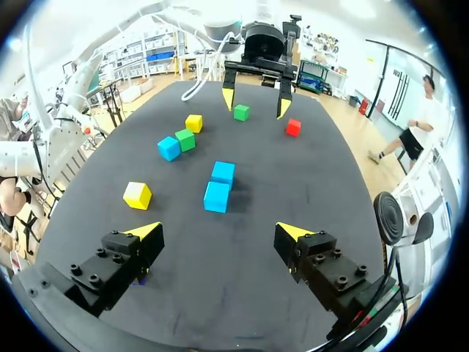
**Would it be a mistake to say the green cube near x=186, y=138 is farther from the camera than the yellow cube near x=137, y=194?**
no

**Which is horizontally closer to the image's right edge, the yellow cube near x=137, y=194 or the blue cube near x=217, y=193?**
the blue cube

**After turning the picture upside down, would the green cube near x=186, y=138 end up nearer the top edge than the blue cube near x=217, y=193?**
no

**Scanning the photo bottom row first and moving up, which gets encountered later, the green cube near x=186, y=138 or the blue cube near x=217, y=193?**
the green cube

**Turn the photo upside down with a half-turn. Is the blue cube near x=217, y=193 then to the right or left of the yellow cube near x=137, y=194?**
left

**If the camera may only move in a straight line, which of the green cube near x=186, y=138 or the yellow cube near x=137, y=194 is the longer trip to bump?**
the green cube

